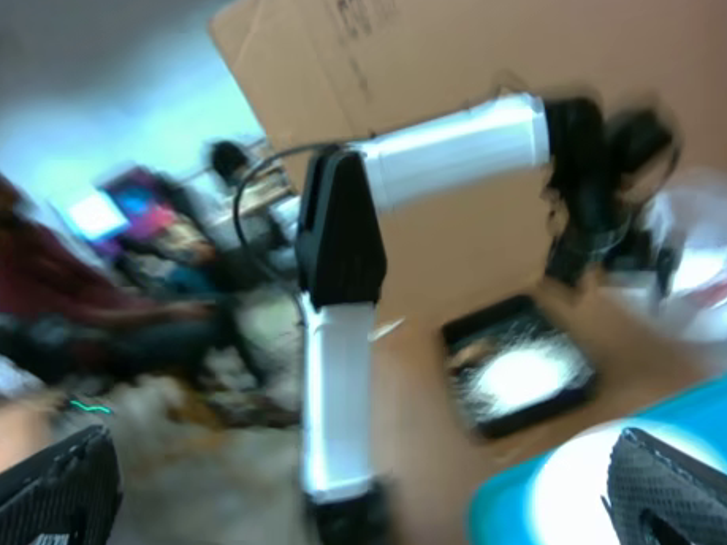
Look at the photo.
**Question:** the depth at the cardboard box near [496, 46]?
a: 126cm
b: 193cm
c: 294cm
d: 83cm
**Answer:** d

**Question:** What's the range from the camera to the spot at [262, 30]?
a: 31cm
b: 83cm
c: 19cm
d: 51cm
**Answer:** b

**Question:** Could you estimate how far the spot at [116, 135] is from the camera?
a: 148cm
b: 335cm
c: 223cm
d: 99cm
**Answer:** b

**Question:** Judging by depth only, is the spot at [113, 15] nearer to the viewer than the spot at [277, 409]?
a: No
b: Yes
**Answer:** a

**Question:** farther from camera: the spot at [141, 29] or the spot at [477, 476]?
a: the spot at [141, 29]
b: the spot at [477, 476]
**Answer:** a

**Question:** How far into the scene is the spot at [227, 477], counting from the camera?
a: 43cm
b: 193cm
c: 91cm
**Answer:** b

